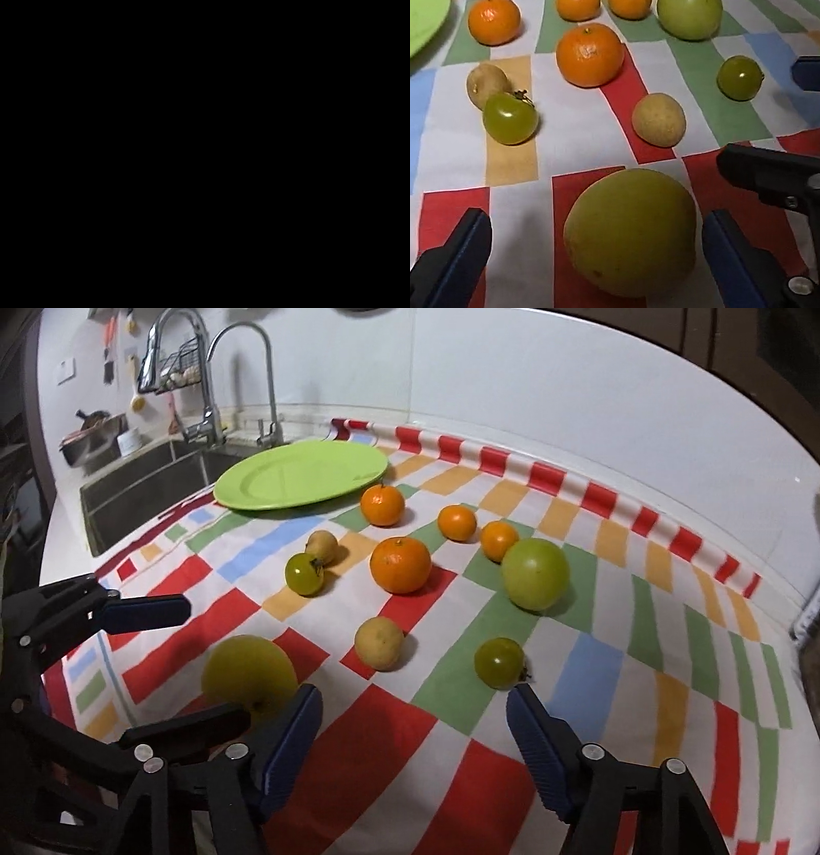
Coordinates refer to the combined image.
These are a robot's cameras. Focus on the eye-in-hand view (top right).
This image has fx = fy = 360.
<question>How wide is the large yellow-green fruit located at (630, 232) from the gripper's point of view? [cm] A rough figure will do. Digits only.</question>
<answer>5</answer>
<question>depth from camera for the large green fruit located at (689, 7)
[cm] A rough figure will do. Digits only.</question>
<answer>24</answer>
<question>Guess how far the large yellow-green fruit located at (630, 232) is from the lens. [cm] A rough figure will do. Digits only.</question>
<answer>11</answer>
